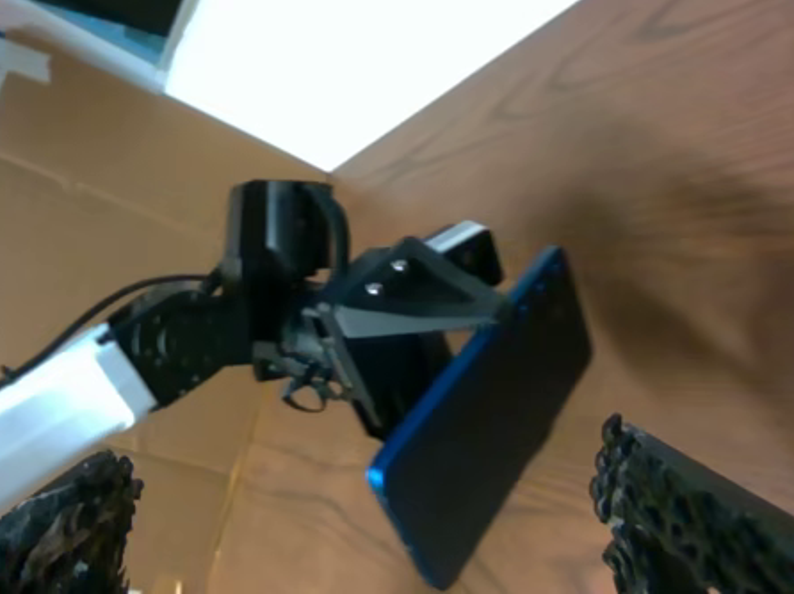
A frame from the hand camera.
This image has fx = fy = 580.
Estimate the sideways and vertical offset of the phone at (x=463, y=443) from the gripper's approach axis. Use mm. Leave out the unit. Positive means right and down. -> [50, 95]
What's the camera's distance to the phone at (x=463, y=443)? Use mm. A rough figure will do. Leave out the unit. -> 241
